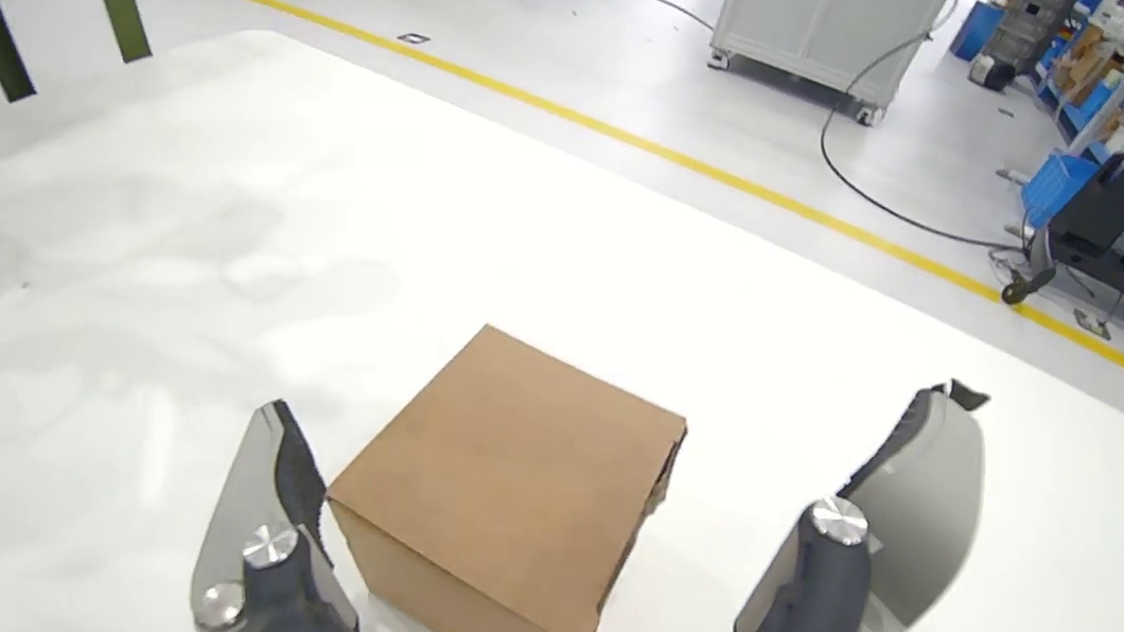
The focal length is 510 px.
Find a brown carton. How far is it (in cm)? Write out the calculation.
Location: (495, 507)
Edges: (375, 438), (623, 561)
Size in the image = √((623 − 375)² + (561 − 438)²) = 277 px
Actual size ≈ 7.7 cm
Depth = focal length × actual size / size in the image = 510 × 7.7 / 277 = 14.2 cm
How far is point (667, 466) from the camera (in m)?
0.16
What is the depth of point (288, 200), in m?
0.34
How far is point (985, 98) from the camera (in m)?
3.31
